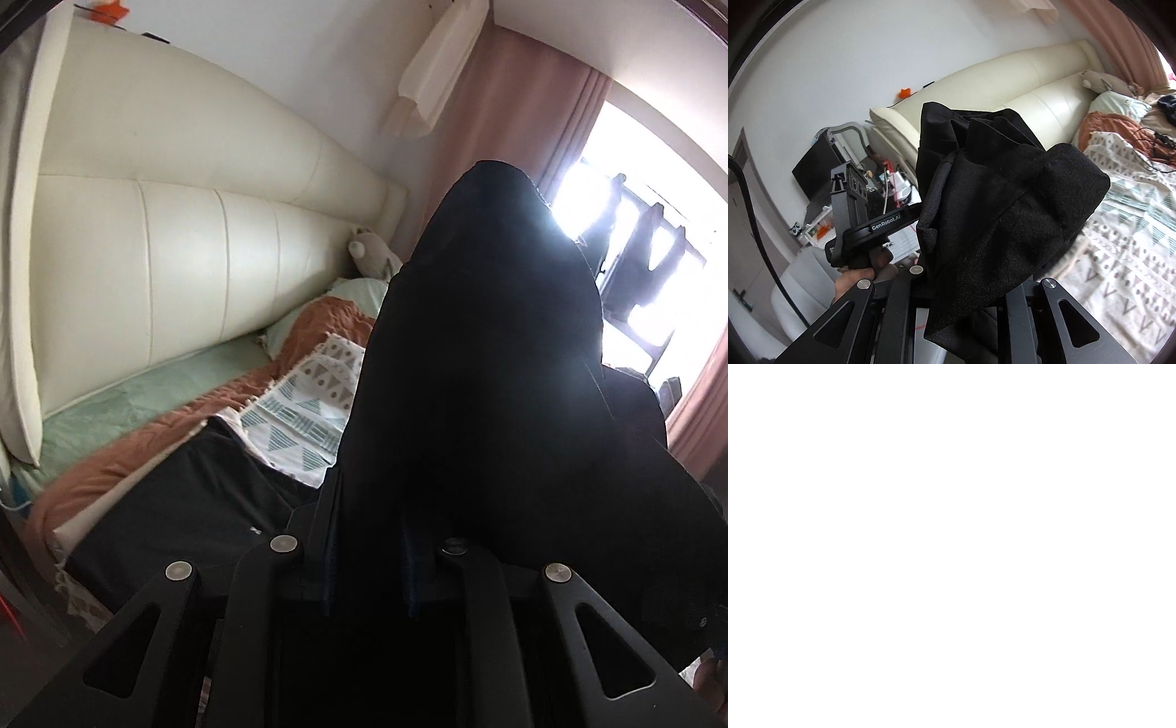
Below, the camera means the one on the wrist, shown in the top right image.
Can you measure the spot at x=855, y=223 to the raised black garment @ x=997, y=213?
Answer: approx. 15.9cm
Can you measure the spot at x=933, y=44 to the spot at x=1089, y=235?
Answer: approx. 113.4cm
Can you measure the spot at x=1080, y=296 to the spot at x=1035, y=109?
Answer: approx. 85.9cm
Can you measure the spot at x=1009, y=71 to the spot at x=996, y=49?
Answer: approx. 25.1cm
